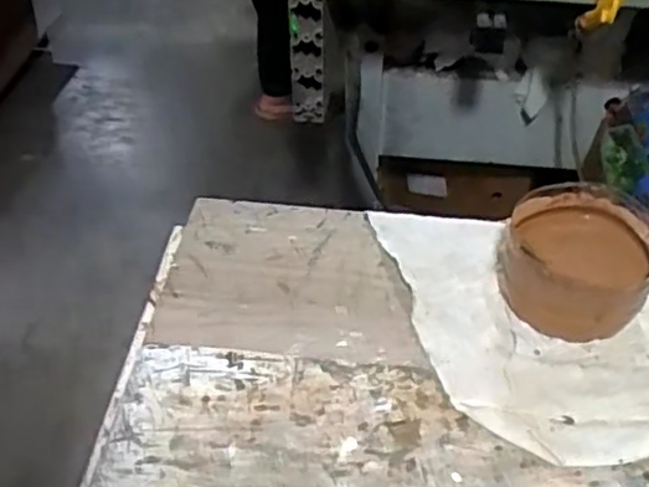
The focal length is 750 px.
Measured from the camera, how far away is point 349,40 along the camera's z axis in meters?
1.304

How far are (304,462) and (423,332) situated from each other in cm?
14.0

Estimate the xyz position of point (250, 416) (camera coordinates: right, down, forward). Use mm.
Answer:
(-50, 116, 503)

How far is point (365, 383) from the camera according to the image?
523 mm

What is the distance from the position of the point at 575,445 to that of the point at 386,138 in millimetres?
1280

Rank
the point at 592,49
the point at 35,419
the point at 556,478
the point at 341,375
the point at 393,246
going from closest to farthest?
the point at 556,478 < the point at 341,375 < the point at 393,246 < the point at 592,49 < the point at 35,419

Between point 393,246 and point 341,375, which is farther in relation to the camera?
point 393,246

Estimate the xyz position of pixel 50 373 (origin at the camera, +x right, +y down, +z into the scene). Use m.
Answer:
(-0.643, 0.304, 1.757)

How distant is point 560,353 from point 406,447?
0.452 ft

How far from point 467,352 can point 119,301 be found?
163.4 centimetres

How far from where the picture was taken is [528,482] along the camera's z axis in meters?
0.469

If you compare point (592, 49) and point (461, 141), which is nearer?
point (592, 49)

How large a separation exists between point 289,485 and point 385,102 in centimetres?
125.1

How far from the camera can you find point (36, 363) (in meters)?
1.769

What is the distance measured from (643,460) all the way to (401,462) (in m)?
0.152

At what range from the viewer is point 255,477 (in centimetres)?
47.2

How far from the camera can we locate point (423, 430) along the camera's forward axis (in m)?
0.495

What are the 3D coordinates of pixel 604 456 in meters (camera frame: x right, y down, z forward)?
(0.177, 0.135, 0.477)

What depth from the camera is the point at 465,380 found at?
52.1 cm

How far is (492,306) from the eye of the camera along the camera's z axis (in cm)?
56.9

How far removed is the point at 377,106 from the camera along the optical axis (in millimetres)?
1640

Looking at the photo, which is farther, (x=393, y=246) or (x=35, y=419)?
(x=35, y=419)

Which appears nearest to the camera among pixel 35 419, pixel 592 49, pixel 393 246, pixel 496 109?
pixel 393 246
